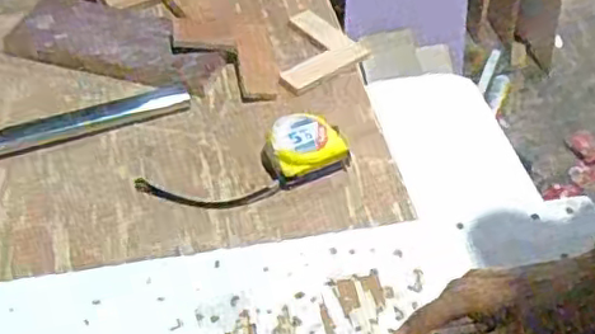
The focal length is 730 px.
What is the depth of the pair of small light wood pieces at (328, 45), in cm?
78.4
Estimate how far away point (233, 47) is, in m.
0.75
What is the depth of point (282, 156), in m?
0.64
